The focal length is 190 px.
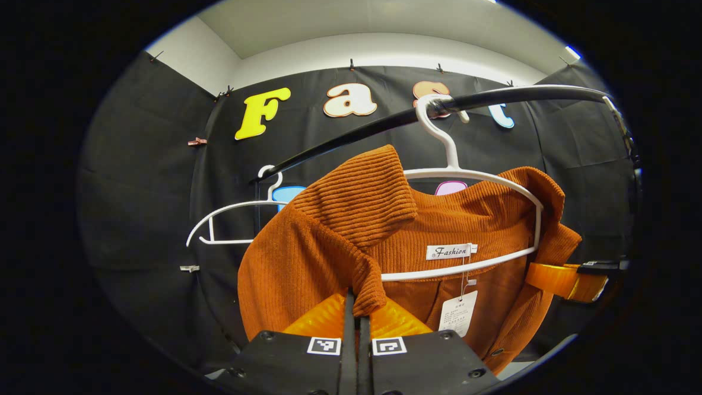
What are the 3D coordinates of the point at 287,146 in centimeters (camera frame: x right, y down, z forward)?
(-27.6, -25.0, 76.4)

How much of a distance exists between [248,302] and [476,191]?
258 mm

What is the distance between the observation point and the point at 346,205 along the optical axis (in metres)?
0.118

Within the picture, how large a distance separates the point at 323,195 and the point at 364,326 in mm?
94

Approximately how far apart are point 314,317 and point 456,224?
166mm

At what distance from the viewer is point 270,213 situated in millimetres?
717

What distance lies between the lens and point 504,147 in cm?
64.6

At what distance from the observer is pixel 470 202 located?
179 mm

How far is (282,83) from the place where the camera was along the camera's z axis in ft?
2.712

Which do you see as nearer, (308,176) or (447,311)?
(447,311)

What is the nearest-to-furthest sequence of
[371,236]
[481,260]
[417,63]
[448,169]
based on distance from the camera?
1. [371,236]
2. [448,169]
3. [481,260]
4. [417,63]

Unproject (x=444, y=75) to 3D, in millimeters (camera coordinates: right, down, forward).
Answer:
(500, -766, 738)

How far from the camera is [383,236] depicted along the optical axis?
0.112 m

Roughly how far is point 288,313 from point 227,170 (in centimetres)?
88.9

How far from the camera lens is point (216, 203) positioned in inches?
29.37

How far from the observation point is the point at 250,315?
0.115 meters

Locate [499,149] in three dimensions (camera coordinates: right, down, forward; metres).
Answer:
(0.685, -0.261, 0.650)

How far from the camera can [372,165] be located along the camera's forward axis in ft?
0.403

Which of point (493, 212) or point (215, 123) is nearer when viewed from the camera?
point (493, 212)

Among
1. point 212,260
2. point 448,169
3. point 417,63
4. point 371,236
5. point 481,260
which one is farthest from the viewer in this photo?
point 417,63

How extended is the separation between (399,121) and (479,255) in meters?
0.194

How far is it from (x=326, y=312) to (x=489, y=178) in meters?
0.186

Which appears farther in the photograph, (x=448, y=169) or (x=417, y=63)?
(x=417, y=63)
